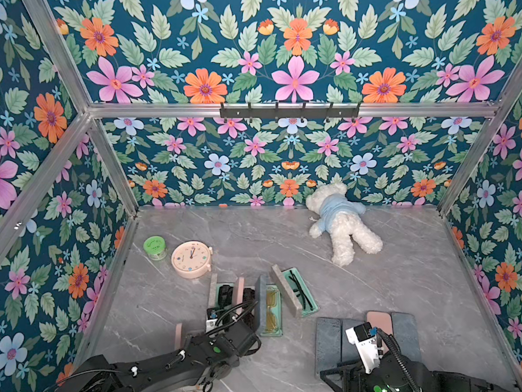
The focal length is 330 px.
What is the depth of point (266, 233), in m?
1.150
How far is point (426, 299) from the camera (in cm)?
98.8
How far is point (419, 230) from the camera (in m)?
1.164
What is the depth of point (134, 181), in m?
1.175
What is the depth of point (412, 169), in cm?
113.7
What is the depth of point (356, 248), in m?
1.091
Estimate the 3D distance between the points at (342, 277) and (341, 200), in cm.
26.4
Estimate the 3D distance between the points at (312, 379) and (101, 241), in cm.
79.0
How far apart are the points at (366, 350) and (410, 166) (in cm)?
73.3
